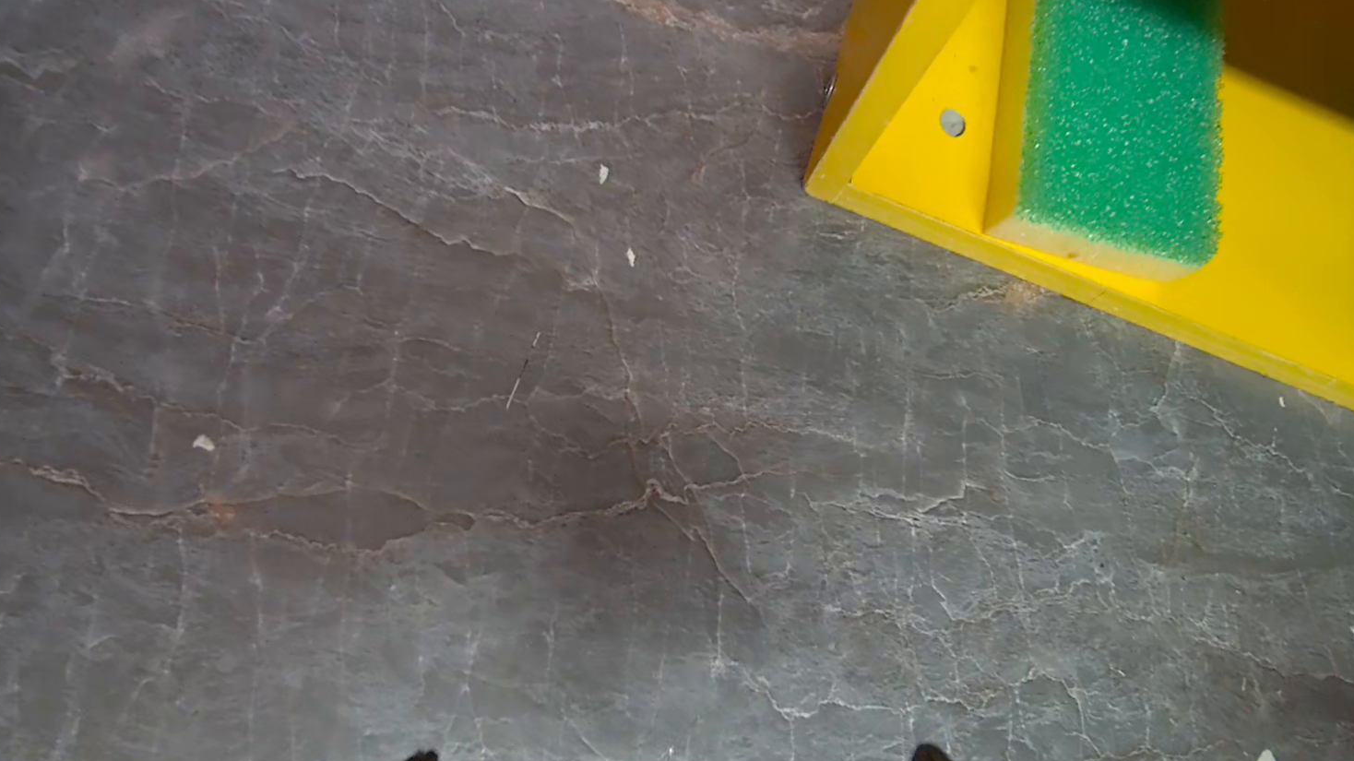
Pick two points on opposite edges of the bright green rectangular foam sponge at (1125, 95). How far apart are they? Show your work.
True span ~ 7.1 cm
Endpoints: (1001, 84), (1219, 104)
Apparent span = sqrt((1219 - 1001)**2 + (104 - 84)**2) = 219 px
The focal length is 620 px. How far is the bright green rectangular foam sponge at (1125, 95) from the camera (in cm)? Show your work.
Distance = focal length * true span / apparent span = 620 * 7.1 / 219 = 20.1 cm
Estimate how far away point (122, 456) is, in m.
0.176
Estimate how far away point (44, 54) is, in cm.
19.2
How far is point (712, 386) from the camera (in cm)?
20.4
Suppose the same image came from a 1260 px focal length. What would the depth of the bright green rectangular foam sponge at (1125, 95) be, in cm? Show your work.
Distance = focal length * true span / apparent span = 1260 * 7.1 / 219 = 40.8 cm
